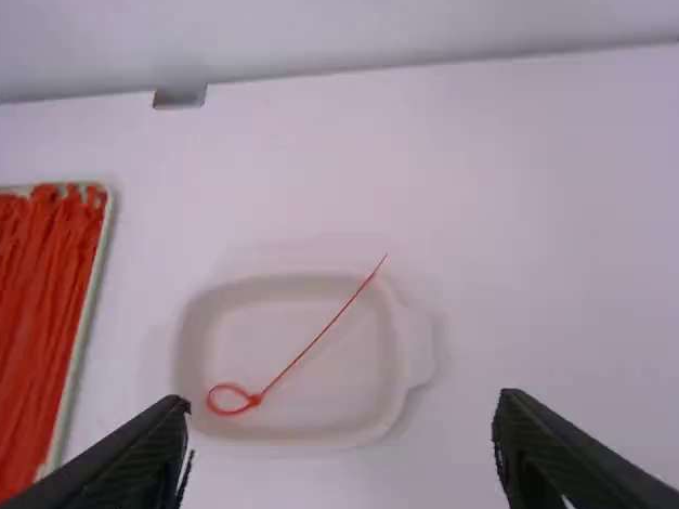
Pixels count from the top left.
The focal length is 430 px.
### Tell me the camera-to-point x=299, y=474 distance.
33.9 cm.

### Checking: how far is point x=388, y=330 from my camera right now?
34.8 cm.

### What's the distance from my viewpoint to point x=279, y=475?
34.0 cm.

